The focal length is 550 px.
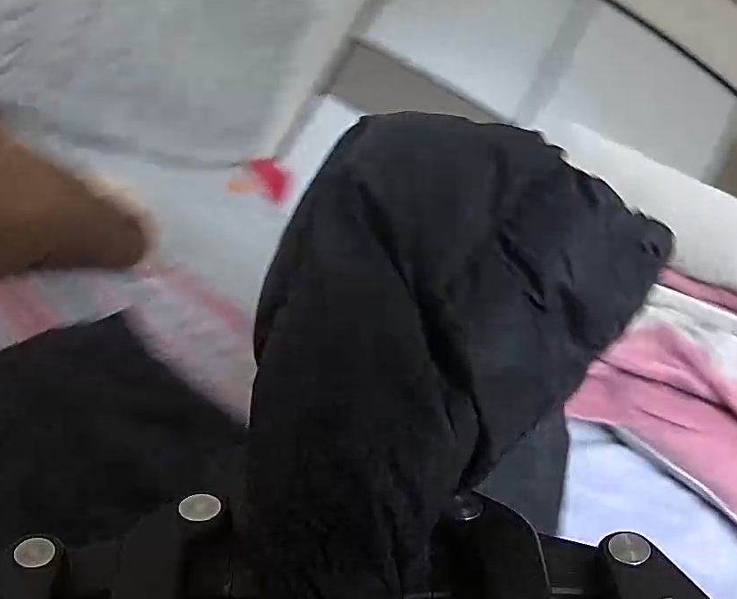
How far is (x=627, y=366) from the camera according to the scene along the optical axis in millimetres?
522

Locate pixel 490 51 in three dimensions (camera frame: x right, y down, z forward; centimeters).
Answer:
(56.9, -111.1, 226.2)

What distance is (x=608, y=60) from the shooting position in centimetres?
216.9

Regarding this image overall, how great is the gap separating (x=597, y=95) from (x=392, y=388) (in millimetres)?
2536

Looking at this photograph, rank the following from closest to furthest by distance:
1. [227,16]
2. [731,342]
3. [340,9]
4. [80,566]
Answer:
[80,566], [731,342], [227,16], [340,9]

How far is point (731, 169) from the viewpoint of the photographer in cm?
225.0

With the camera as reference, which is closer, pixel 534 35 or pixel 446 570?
pixel 446 570

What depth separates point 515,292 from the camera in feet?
0.277

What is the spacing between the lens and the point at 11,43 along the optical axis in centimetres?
62.0

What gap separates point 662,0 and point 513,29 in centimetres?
78.6

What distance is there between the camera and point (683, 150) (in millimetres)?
2174

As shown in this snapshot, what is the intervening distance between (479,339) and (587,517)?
544 mm

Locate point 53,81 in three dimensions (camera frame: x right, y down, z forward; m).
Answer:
(-0.524, -0.360, 0.755)

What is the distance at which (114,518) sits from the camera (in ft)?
0.872

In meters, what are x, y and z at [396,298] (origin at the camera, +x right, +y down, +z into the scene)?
(0.004, 0.000, 0.082)

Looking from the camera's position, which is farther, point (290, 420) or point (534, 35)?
point (534, 35)

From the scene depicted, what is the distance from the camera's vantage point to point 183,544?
0.232ft

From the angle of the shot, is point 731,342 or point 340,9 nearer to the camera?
point 731,342

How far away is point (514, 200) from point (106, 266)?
57.0 centimetres

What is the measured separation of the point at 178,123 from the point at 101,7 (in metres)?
0.469

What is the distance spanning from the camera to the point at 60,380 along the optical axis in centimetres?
34.0

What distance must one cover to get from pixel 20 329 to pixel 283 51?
1.473 meters

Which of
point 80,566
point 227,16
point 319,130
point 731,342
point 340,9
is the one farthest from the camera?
point 319,130
